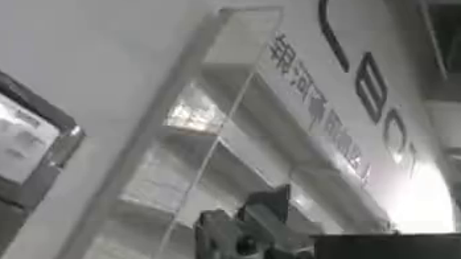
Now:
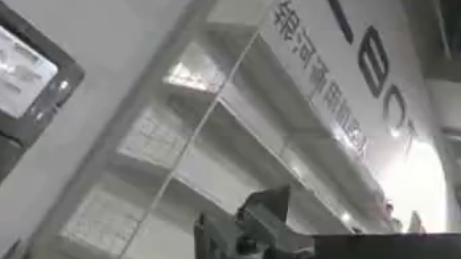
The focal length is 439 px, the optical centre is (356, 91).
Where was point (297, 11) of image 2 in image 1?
[292, 44]
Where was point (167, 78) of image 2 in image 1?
[166, 121]
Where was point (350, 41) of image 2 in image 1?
[346, 69]
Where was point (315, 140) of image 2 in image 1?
[317, 171]
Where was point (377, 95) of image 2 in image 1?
[376, 121]
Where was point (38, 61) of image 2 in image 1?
[40, 125]
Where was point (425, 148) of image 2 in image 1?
[429, 171]
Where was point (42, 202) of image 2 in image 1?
[46, 256]
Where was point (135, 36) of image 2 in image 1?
[133, 81]
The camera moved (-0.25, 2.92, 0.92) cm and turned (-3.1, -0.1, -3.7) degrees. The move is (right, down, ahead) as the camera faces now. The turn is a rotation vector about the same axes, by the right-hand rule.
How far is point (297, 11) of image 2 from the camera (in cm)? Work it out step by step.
In image 1: (292, 44)
Lens distortion: small
Corrected for the turn = (292, 44) rotated by (3.1, 0.1, 3.7) degrees = (296, 16)
Disparity in y = 16 - 11 = 5 px, too small to triangulate
Depth ~ 266.8 cm
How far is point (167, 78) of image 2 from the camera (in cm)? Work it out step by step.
In image 1: (166, 121)
Lens distortion: small
Corrected for the turn = (166, 121) rotated by (3.1, 0.1, 3.7) degrees = (166, 85)
Disparity in y = 85 - 78 = 7 px, too small to triangulate
Depth ~ 182.7 cm
